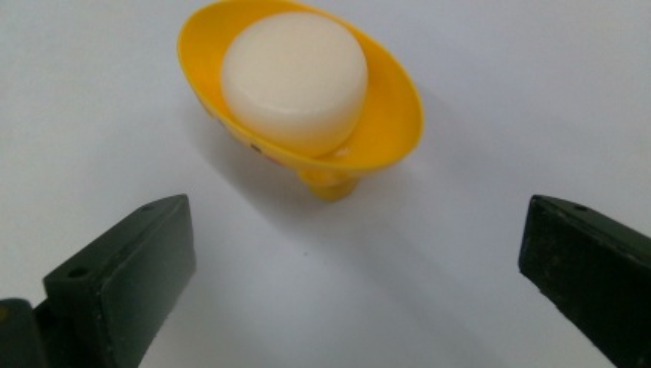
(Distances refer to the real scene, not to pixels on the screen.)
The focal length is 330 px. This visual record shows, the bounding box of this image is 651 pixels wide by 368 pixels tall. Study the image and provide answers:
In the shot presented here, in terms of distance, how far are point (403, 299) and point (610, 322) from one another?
0.328ft

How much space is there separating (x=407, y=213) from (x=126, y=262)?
141mm

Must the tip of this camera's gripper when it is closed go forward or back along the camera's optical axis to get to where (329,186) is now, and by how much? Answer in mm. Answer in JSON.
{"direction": "forward", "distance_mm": 60}

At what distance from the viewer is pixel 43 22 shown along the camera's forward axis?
9.85 inches

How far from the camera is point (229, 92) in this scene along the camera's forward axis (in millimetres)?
149

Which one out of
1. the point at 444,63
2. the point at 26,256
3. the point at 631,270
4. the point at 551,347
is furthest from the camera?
the point at 444,63

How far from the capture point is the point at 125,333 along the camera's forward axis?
0.062 meters

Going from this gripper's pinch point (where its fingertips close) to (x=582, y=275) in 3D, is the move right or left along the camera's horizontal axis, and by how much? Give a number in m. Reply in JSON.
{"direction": "right", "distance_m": 0.048}

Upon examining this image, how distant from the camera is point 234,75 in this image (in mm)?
150

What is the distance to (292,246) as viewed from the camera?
6.85 inches

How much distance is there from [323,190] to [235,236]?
0.053 m

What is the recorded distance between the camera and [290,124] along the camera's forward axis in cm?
14.3

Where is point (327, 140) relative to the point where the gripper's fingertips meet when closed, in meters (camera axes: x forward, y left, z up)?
(0.040, 0.008, 0.026)

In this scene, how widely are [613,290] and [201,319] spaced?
0.158 metres

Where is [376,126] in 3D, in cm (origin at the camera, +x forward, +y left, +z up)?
(16.4, -2.6, 2.8)

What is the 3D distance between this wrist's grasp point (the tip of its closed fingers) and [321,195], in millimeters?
70

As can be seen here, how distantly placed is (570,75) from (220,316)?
9.77 inches

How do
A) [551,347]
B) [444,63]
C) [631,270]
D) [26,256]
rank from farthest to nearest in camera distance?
1. [444,63]
2. [26,256]
3. [551,347]
4. [631,270]

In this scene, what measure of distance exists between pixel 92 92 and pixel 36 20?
0.313 ft

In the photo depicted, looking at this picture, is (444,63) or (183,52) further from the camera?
(444,63)

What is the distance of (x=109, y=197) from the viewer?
0.189 meters

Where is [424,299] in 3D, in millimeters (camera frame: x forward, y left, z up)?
(161, -48, -56)

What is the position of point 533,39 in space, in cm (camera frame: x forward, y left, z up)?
(22.0, -13.9, 9.6)

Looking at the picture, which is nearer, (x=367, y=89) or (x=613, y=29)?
(x=367, y=89)

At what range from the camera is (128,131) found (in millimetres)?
207

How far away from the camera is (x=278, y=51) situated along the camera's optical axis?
15.3 centimetres

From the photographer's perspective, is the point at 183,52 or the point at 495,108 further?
the point at 495,108
